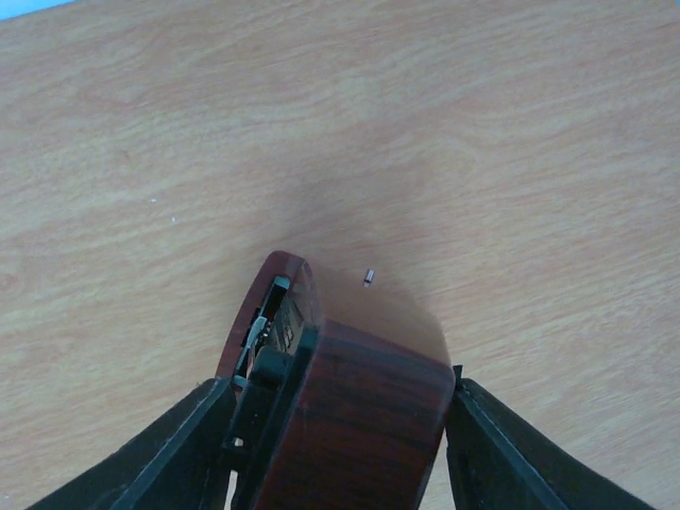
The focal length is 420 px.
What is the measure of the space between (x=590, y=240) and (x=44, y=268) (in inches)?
13.97

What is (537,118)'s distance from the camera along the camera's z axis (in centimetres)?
28.7

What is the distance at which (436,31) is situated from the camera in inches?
11.57

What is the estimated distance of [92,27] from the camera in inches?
11.26

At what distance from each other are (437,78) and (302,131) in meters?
0.101

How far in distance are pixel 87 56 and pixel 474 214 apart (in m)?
0.283

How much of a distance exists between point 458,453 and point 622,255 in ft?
0.836

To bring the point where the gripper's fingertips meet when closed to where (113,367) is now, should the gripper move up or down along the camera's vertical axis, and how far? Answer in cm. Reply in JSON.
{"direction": "down", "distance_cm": 3.7}

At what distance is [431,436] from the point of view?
0.254 ft

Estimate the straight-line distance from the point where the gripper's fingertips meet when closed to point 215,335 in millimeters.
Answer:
182

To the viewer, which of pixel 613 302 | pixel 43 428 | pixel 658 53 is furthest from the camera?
pixel 658 53

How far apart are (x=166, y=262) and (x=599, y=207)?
0.289 metres

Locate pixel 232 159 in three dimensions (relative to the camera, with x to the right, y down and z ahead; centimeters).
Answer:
(-6.9, -6.1, 27.6)

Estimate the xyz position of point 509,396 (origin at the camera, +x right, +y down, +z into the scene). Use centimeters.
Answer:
(10.8, 9.1, 26.0)

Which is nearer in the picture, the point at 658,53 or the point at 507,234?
the point at 507,234

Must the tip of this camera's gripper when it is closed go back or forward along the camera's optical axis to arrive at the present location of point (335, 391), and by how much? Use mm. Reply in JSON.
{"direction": "back", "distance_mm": 21}

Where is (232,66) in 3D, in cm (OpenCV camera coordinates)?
(-7.2, -12.7, 28.5)

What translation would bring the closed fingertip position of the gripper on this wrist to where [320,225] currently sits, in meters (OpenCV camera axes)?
(-0.011, -0.051, 0.176)

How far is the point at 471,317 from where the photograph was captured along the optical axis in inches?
10.48

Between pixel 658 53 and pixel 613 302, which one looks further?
pixel 658 53

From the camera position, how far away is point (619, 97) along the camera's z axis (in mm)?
291

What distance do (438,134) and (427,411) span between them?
0.239 meters

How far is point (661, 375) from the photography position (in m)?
0.264

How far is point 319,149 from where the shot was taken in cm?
27.9

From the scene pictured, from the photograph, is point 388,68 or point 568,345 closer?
point 568,345

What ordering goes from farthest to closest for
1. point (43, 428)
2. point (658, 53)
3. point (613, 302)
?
point (658, 53)
point (613, 302)
point (43, 428)

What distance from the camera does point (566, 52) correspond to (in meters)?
0.295
